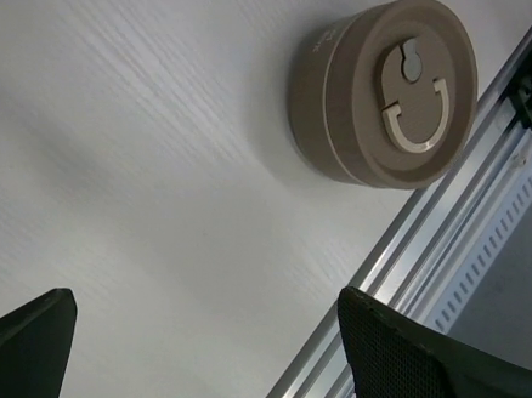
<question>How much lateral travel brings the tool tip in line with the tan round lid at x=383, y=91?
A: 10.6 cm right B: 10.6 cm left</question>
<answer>A: 10.6 cm right</answer>
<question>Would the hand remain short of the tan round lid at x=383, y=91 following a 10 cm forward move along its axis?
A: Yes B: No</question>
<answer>A: Yes</answer>
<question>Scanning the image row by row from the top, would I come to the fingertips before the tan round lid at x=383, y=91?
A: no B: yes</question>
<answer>A: no</answer>
